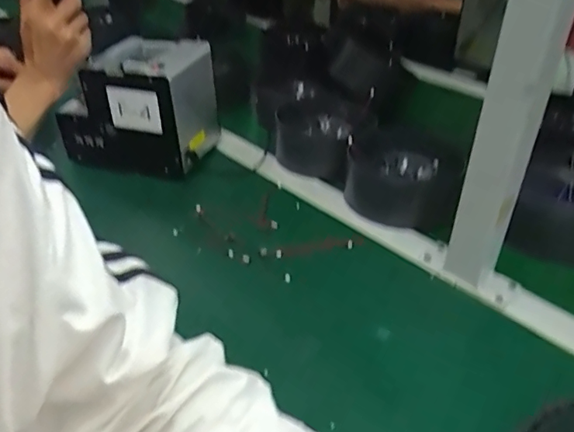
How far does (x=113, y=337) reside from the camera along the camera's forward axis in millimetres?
299

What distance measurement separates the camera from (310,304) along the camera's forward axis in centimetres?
53.2

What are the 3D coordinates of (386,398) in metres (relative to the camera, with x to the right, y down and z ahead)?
(0.088, 0.162, 0.468)

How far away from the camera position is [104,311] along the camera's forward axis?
0.973ft

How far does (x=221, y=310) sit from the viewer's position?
55.7 cm

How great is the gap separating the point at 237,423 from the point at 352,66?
0.59 meters

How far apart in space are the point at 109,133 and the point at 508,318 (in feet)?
1.71

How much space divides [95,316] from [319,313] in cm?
26.7

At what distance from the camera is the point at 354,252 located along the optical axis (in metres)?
0.58

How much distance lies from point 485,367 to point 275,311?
0.20 m

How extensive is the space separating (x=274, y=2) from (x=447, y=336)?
3.161ft

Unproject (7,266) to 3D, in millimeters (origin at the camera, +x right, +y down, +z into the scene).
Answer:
(-138, 25, 261)

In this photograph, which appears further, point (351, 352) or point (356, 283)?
point (356, 283)

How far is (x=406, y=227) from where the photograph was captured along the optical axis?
621mm

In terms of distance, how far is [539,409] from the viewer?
0.42m

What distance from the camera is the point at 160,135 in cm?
66.4

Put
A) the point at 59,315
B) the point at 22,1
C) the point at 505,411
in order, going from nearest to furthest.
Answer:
the point at 59,315 → the point at 505,411 → the point at 22,1

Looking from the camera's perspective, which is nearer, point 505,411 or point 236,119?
point 505,411

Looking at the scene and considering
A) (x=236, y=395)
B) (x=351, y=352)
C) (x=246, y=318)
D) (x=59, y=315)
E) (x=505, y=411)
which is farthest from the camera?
(x=246, y=318)

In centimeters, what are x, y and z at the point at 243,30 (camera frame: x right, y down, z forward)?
(-10.0, -42.8, 122.1)

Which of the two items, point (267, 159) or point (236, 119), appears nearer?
point (267, 159)

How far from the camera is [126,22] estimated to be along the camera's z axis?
118.5 cm

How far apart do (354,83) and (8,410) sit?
614 mm
